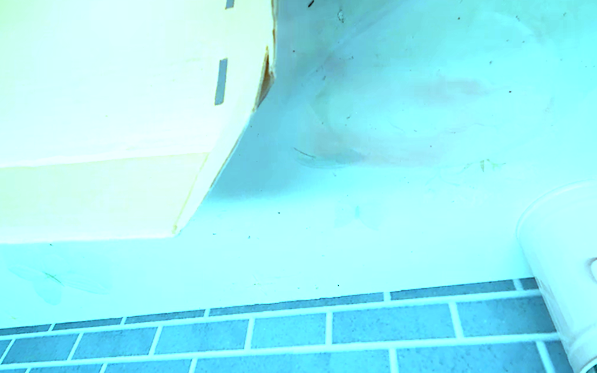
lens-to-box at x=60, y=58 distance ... 18 cm
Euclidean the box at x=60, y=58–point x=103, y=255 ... 31 cm
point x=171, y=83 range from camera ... 16 cm
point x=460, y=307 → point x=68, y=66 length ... 40 cm
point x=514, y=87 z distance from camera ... 27 cm
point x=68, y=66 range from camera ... 17 cm
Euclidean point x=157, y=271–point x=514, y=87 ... 38 cm
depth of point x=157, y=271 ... 45 cm
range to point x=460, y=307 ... 42 cm
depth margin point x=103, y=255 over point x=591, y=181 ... 12 cm
